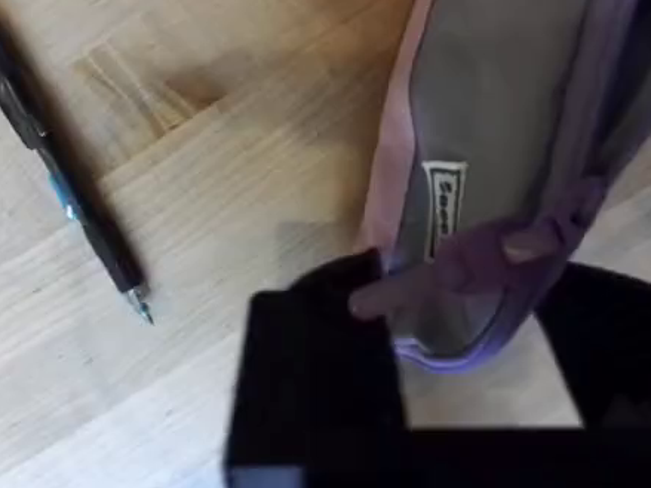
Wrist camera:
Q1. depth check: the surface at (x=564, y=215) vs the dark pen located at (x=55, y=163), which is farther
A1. the dark pen located at (x=55, y=163)

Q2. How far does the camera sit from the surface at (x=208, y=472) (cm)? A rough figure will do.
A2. roughly 27 cm

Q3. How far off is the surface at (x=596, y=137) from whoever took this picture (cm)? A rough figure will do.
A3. roughly 17 cm

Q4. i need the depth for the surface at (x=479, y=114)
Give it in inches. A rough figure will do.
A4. roughly 8 in

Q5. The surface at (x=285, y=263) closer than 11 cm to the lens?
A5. no

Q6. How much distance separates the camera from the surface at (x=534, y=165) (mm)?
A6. roughly 181 mm

